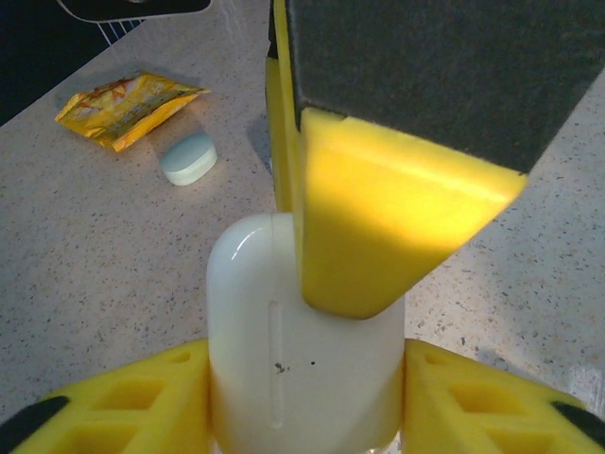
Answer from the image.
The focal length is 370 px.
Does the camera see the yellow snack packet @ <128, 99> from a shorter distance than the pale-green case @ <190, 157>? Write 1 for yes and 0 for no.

0

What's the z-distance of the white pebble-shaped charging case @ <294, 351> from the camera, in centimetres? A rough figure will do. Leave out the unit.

7

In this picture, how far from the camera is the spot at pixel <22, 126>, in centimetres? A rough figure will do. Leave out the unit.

48

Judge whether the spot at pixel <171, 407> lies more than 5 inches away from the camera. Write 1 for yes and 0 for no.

0

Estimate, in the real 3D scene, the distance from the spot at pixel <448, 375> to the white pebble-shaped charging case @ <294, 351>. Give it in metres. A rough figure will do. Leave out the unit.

0.03

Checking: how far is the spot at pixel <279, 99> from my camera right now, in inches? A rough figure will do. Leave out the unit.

4

